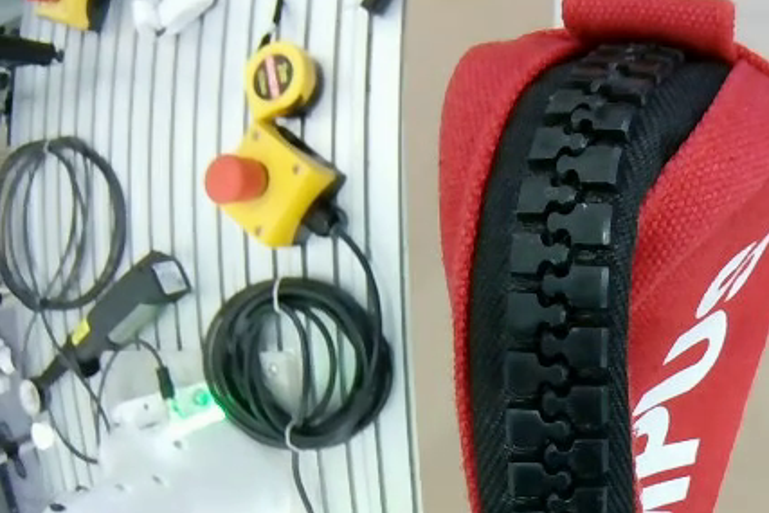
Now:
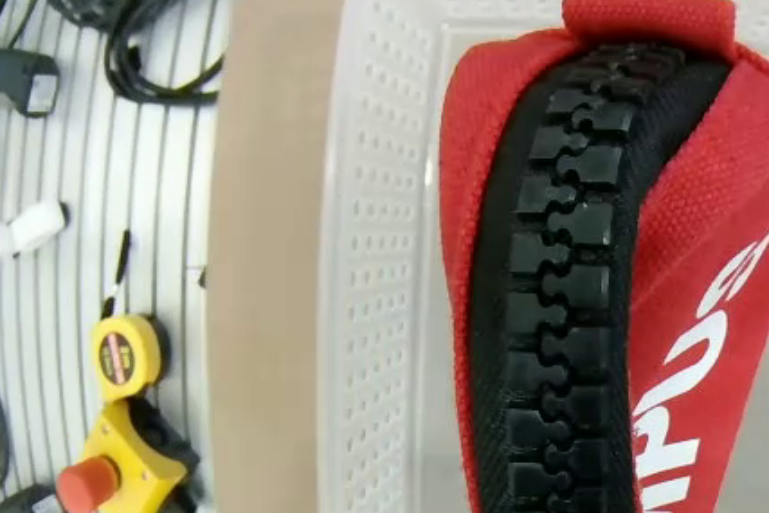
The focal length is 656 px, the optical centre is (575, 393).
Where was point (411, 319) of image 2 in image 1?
out of view
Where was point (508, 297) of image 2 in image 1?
on the gripper
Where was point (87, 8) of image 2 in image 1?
out of view
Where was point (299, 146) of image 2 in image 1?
out of view
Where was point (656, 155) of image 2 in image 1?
on the gripper
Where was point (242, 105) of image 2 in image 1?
out of view
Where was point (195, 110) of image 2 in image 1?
out of view
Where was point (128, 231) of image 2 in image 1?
out of view
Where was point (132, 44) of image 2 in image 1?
out of view
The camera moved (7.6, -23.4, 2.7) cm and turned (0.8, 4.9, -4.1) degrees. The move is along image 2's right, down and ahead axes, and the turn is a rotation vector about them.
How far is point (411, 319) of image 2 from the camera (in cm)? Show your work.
In image 1: out of view, so can't triangulate
Estimated depth ~ 27.3 cm
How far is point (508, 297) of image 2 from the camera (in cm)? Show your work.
In image 1: it moves with the camera, so can't triangulate
Estimated depth ~ 7.3 cm
